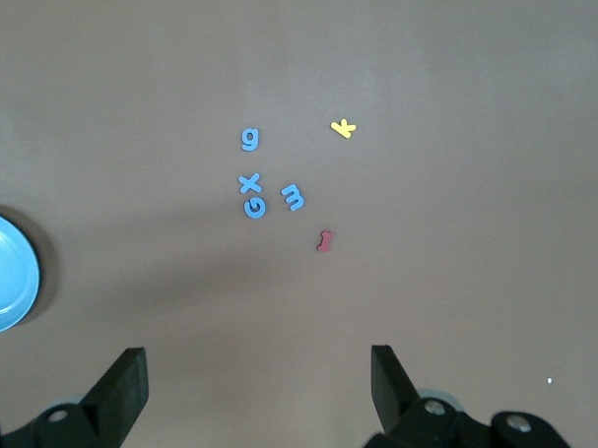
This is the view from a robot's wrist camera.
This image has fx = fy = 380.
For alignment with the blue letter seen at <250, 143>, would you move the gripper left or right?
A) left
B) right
A
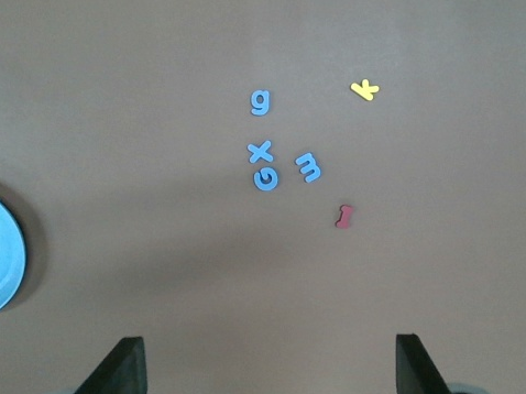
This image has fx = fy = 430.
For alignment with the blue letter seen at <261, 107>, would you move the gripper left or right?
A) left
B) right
A
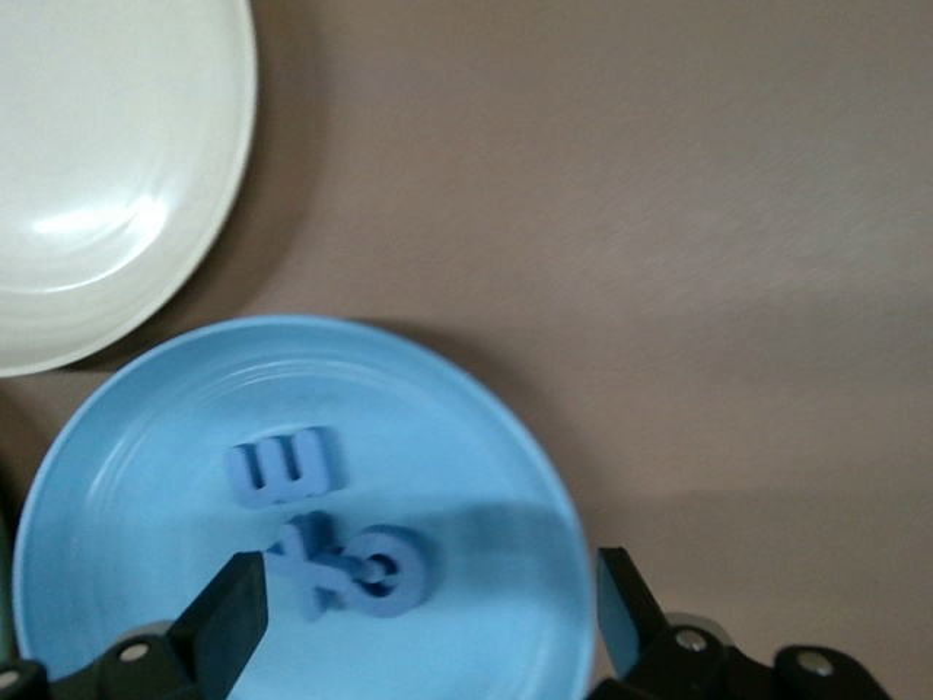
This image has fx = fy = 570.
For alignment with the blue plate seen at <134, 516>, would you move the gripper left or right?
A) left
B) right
A
